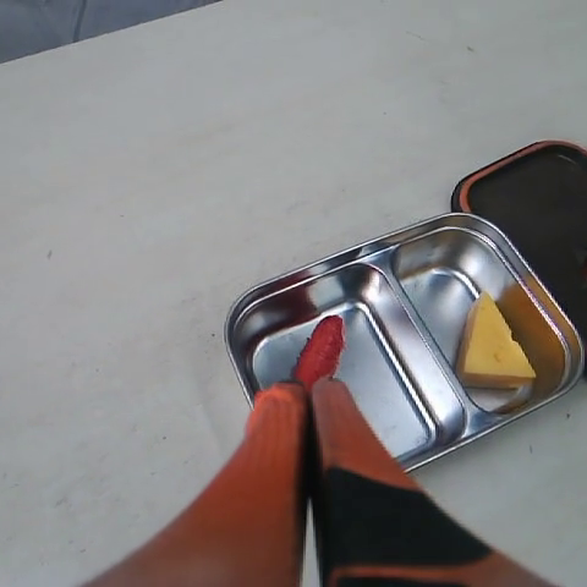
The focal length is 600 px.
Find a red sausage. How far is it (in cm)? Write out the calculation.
Pixel: (318, 361)
Edge pixels: (306, 345), (338, 360)
Size in pixels = √((338 - 306)² + (360 - 345)²) = 35 px
Actual size ≈ 2.5 cm
Distance from the camera = focal length × actual size / size in pixels = 600 × 2.5 / 35 = 42.9 cm
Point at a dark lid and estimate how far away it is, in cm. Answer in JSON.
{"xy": [576, 223], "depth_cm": 52.3}
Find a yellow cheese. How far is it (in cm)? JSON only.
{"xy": [492, 361], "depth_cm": 42.2}
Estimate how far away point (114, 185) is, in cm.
53.0
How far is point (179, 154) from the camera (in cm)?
55.0
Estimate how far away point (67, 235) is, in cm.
50.2
